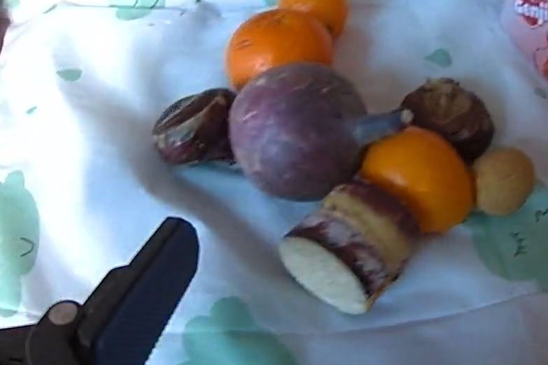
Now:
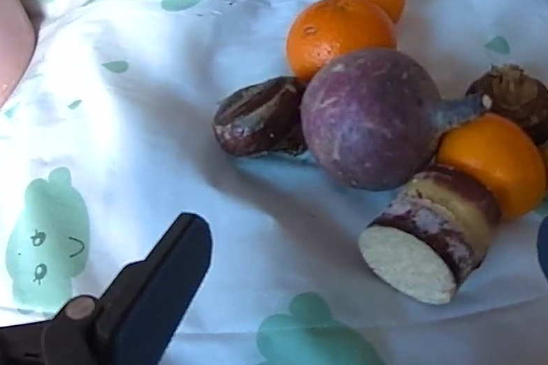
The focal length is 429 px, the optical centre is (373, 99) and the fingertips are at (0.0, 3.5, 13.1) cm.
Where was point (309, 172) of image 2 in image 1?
[241, 180]
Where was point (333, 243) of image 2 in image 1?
[257, 251]
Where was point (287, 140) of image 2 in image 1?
[220, 149]
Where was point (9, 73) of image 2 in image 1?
out of view
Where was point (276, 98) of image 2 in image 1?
[206, 109]
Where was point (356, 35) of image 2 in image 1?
[289, 48]
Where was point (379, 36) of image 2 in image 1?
[313, 49]
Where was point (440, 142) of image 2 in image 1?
[362, 155]
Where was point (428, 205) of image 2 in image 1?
[339, 218]
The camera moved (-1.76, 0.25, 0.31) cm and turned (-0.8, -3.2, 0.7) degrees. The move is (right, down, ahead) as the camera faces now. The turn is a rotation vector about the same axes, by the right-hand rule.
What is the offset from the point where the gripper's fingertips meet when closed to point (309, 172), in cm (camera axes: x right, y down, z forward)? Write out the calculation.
Same point in image 1: (241, 180)
Lens distortion: too large to triangulate
Estimated depth ~ 15.8 cm
Right of the camera = (x - centre x) * depth / focal length = (309 - 373) * 15.8 / 429 = -2.4 cm
Down from the camera = (y - centre y) * depth / focal length = (172 - 99) * 15.8 / 429 = 2.7 cm
From the fingertips = (right, down, depth) - fingertips = (-2.4, 2.7, 15.8) - (0.0, 3.5, 13.1) = (-2.4, -0.8, 2.7) cm
Between the fingers? no
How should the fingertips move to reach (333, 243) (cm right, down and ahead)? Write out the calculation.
Same point in image 1: (257, 251)
Lens distortion: too large to triangulate
Estimated depth ~ 13.7 cm
Right of the camera ~ -1.4 cm
Down from the camera ~ 4.8 cm
From the fingertips = (right, down, depth) - fingertips = (-1.4, 4.8, 13.7) - (0.0, 3.5, 13.1) = (-1.4, 1.3, 0.6) cm
Between the fingers? maybe
